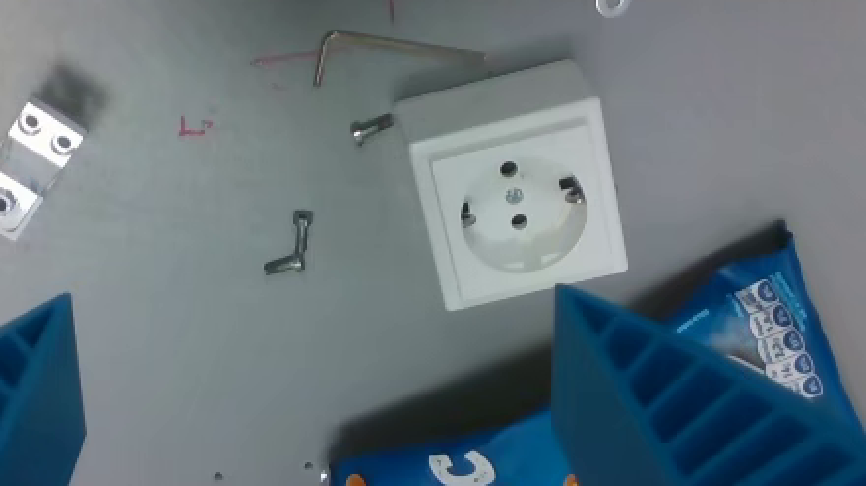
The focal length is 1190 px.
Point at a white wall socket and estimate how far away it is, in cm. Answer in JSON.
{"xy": [506, 152], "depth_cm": 37.6}
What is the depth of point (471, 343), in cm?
45.3
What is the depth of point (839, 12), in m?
0.405
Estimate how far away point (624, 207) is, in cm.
43.2
